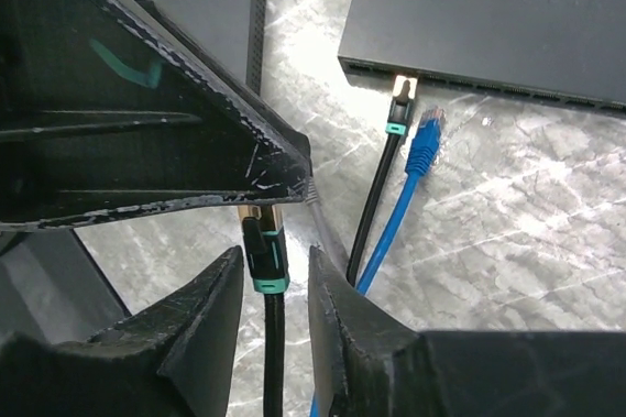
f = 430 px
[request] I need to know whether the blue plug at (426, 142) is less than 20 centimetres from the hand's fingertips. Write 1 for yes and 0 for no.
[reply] 1
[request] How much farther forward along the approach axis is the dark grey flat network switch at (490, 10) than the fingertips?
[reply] 14.5 centimetres
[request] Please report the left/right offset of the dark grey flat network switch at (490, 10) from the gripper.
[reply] 11.1 centimetres to the right
